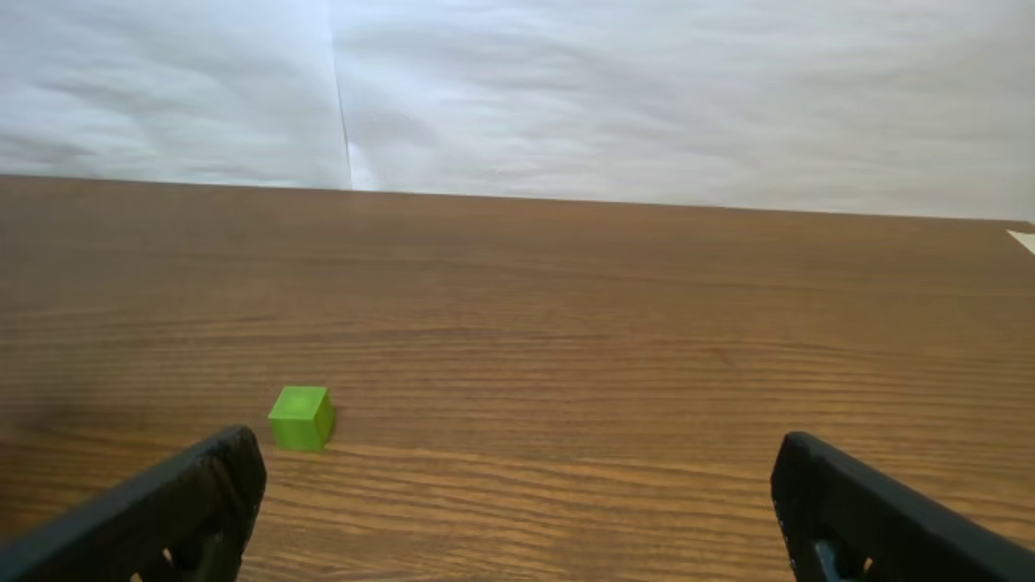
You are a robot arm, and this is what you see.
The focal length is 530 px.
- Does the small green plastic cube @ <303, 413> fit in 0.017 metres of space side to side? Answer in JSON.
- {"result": false}
